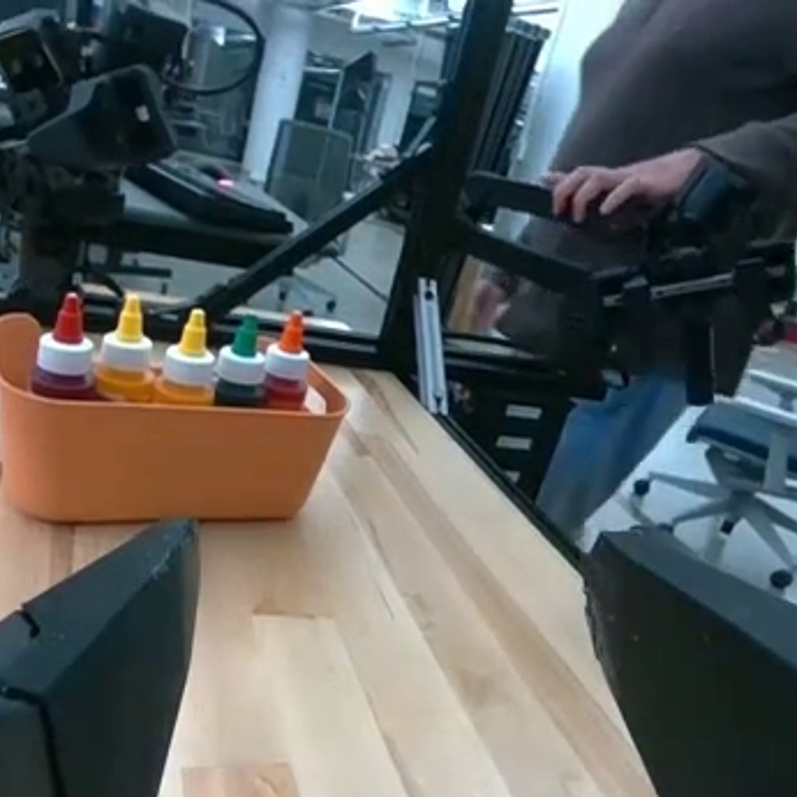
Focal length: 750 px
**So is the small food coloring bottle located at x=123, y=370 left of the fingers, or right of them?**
left

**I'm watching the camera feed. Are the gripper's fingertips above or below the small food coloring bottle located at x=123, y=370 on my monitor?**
below

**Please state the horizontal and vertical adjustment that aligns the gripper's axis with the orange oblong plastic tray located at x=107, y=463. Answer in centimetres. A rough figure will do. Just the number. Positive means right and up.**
[-14, -11]

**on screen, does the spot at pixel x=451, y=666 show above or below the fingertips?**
below

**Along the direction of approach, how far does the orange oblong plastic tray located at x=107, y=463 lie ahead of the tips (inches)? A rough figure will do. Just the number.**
11

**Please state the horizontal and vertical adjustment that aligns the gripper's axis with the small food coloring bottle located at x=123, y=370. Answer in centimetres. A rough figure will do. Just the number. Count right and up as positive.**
[-13, -6]

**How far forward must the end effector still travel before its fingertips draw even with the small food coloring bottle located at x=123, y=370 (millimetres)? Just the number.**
319

